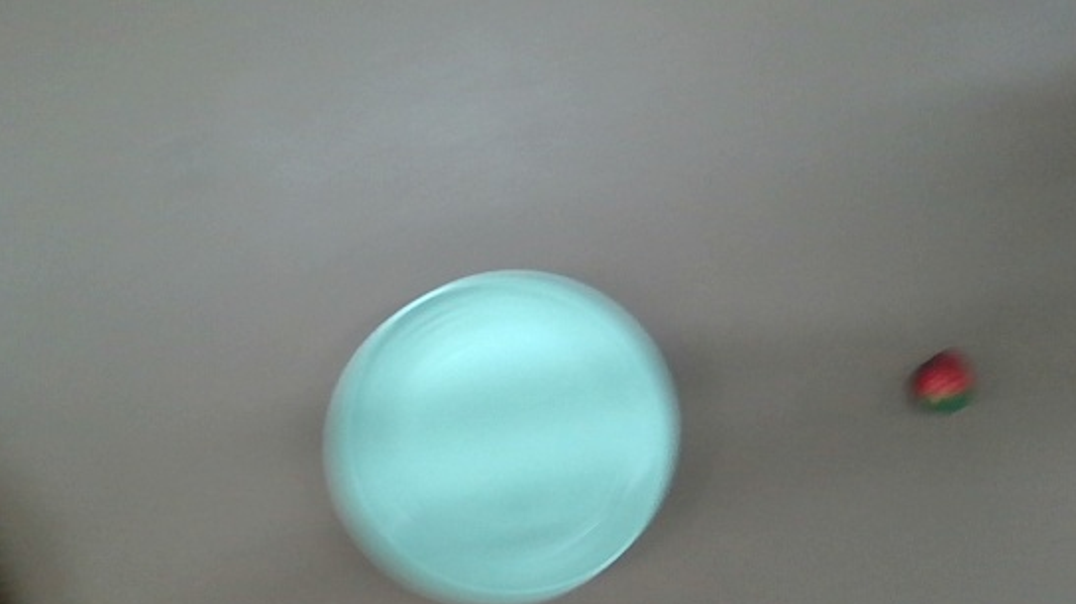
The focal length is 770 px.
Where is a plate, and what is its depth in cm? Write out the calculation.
Location: (500, 440)
Opposite edges: (384, 320), (619, 556)
Apparent size = sqrt((619 - 384)^2 + (556 - 320)^2) = 333 px
True size: about 19.7 cm
Depth = focal length * true size / apparent size = 770 * 19.7 / 333 = 45.6 cm
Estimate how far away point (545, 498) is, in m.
0.48
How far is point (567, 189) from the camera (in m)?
0.44
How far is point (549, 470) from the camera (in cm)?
47.4
